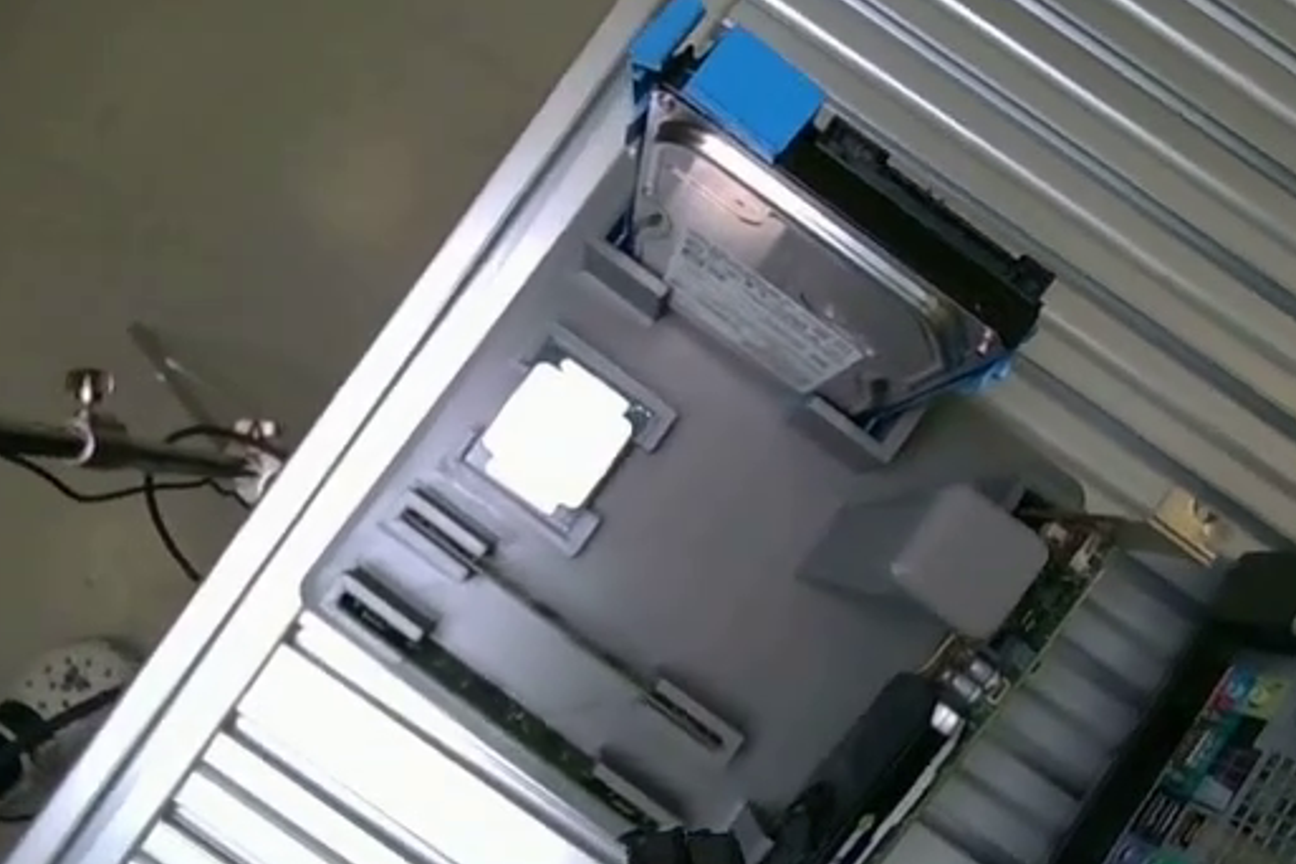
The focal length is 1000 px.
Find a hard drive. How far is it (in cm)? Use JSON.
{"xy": [812, 256], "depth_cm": 23.7}
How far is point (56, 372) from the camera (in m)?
1.233
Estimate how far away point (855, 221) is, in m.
0.221
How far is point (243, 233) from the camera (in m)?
1.238
